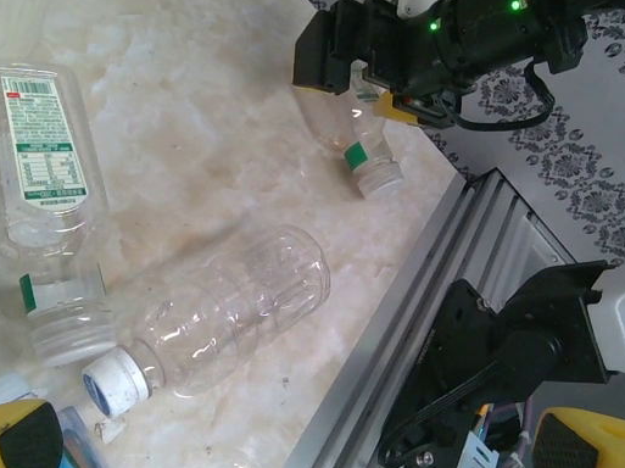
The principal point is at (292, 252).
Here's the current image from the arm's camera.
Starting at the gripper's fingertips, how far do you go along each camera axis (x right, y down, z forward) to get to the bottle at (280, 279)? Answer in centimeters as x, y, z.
(-0.9, -1.6, 23.6)
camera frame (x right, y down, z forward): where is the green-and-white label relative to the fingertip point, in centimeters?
(-12.2, -6.7, 14.7)
